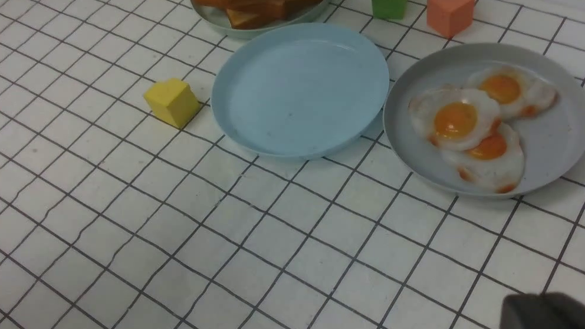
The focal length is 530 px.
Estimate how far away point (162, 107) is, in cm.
54.8
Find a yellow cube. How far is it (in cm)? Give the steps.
Pixel: (170, 97)
Edges: (154, 83), (190, 118)
Size in the image = sqrt((190 - 154)^2 + (118 - 83)^2) = 50 px
Actual size ≈ 5.0 cm
Distance from the camera = focal length * actual size / size in the image = 530 * 5.0 / 50 = 53.0 cm
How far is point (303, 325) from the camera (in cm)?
43.3
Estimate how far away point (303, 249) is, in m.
0.47
